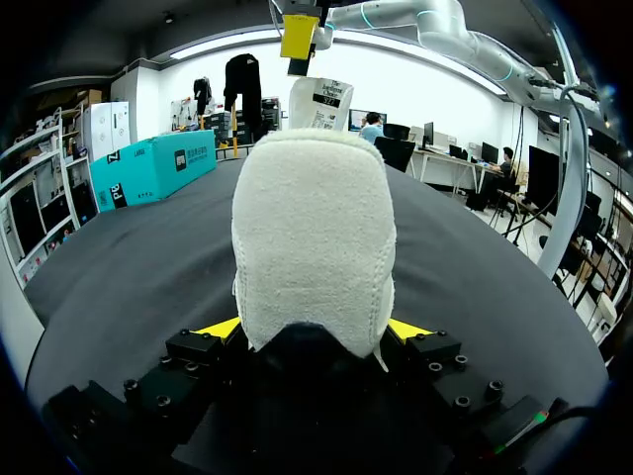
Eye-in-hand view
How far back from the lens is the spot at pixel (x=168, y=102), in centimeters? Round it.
232 centimeters

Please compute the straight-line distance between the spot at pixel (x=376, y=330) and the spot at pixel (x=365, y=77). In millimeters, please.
3609 millimeters

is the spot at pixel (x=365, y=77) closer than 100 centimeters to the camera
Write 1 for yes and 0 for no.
0

